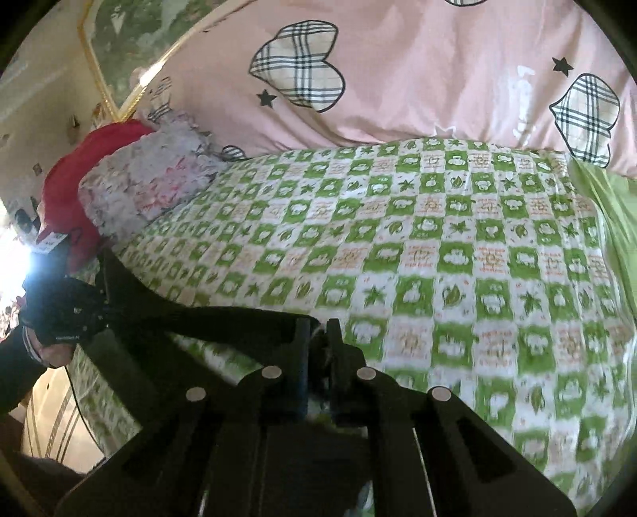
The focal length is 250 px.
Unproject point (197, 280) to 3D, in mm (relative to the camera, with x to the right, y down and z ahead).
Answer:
(-191, 29, 360)

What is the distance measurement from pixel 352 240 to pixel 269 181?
236mm

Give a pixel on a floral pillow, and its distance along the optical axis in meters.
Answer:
(151, 186), 0.522 meters

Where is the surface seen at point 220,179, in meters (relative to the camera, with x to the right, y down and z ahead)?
(-0.233, -0.200, 0.541)

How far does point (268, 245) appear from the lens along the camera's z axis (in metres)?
0.364

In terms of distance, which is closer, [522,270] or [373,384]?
[373,384]

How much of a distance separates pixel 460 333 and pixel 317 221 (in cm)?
25.3

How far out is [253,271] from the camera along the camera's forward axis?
13.37 inches

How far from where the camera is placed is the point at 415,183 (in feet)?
1.088

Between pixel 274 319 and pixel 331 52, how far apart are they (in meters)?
0.427

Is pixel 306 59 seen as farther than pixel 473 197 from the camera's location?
Yes

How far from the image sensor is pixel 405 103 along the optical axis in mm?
331

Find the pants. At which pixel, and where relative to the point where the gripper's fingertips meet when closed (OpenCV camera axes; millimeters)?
(207, 318), offset (-96, 13, 66)

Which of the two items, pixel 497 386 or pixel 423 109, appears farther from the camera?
pixel 423 109

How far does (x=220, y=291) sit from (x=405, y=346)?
0.256m

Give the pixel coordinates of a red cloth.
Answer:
(92,158)

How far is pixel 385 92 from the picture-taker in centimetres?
32.7

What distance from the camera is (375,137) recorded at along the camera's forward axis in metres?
0.402

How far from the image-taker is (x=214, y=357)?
0.251 m

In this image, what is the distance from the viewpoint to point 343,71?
32.5 cm
